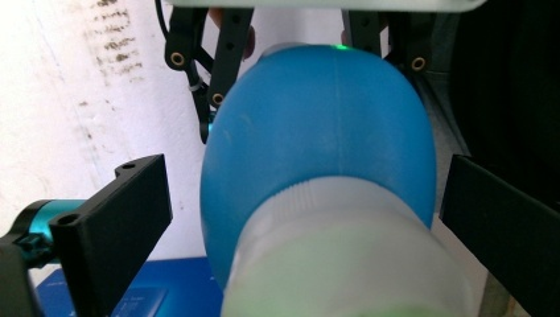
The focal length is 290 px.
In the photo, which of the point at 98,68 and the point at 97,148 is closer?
the point at 98,68

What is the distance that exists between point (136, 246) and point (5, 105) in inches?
11.83

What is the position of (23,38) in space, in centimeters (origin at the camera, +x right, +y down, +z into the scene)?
(-22.7, -10.6, 25.2)

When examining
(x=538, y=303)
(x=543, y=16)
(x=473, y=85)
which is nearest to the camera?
(x=538, y=303)

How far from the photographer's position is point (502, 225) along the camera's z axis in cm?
7.6

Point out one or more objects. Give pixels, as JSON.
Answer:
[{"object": "white cap", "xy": [344, 258]}]

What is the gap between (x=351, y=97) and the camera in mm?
77

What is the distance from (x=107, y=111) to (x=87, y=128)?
2.8 centimetres

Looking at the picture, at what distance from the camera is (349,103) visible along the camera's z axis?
0.08 m

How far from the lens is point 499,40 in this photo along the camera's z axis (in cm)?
28.7

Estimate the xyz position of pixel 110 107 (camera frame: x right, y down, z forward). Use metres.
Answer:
(-0.162, -0.049, 0.273)

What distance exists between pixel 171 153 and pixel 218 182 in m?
0.23

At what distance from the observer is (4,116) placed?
0.900 feet

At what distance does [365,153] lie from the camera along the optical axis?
76 mm

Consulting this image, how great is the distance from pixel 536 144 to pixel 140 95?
1.270 ft

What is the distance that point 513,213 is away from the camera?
7.3cm

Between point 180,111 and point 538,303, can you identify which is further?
point 180,111

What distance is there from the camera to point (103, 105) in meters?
0.27
